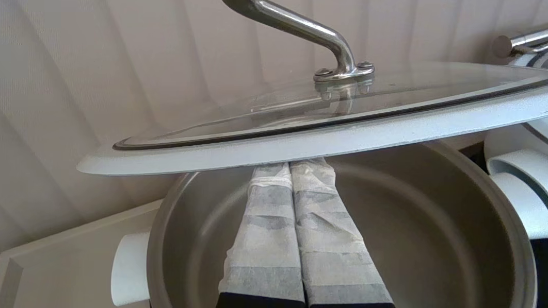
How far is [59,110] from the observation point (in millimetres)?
343

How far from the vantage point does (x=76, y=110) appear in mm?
349

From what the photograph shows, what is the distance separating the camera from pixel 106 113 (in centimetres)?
36.3

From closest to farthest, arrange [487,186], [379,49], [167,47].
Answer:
[487,186] → [167,47] → [379,49]

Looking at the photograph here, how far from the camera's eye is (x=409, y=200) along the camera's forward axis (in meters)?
0.352

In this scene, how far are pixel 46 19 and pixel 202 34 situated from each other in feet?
0.465

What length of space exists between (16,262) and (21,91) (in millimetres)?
245

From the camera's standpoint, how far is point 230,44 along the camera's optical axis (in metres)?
0.369

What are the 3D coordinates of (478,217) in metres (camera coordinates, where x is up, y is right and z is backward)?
(-0.052, 0.169, -0.279)

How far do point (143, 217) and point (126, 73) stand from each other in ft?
0.598

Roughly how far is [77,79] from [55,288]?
0.868ft

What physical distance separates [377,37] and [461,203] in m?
0.234

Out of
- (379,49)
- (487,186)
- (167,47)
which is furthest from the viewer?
(379,49)

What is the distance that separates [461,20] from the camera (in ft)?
1.522

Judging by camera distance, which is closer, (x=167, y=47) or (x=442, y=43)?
(x=167, y=47)

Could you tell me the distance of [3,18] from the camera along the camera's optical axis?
0.932 ft

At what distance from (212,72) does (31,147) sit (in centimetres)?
21.5

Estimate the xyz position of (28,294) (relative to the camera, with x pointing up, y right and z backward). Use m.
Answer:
(-0.177, -0.307, -0.393)

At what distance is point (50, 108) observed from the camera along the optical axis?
339mm

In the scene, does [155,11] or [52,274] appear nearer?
[155,11]

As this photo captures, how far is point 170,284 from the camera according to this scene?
0.851 ft

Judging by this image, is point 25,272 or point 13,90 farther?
point 25,272

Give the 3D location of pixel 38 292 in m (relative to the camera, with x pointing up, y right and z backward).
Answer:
(-0.174, -0.295, -0.394)
